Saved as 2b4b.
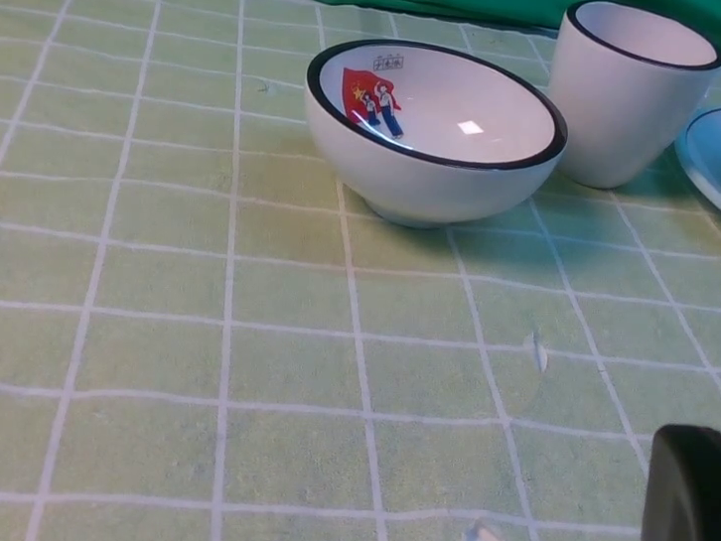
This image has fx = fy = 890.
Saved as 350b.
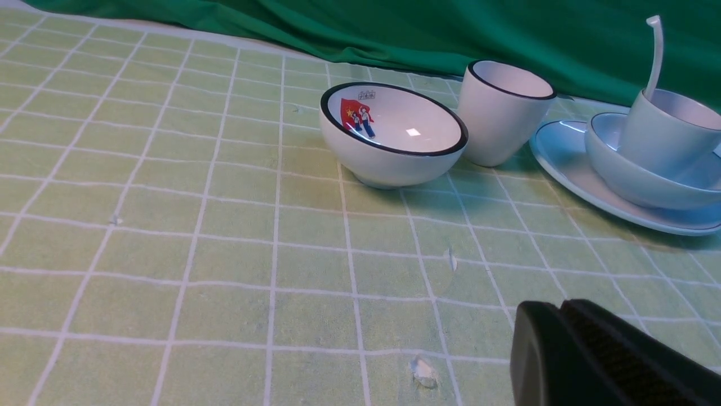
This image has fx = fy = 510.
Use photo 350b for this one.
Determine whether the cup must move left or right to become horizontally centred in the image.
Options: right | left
left
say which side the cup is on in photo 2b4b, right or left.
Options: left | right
right
